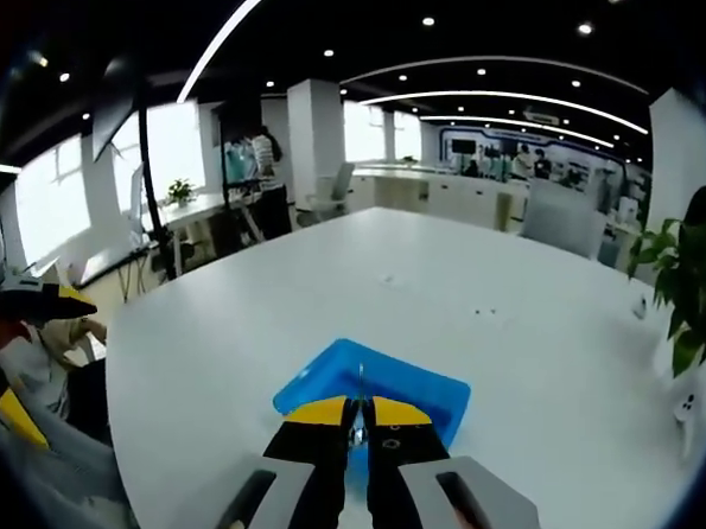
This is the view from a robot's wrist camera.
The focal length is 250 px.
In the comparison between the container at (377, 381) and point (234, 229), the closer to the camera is the container at (377, 381).
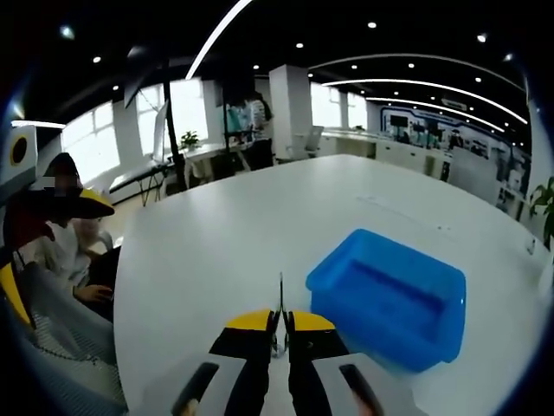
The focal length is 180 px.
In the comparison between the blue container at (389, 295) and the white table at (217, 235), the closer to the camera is the blue container.
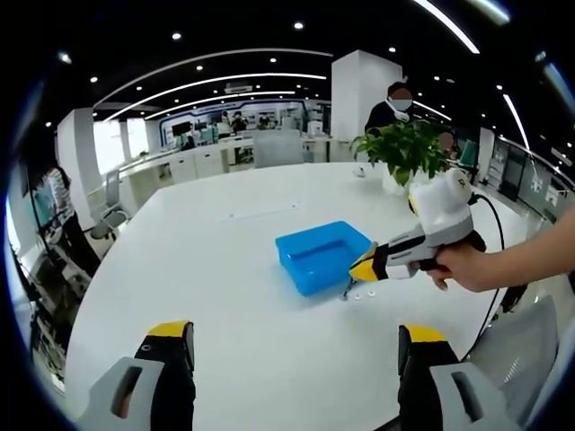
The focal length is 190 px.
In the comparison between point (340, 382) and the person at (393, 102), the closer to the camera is point (340, 382).
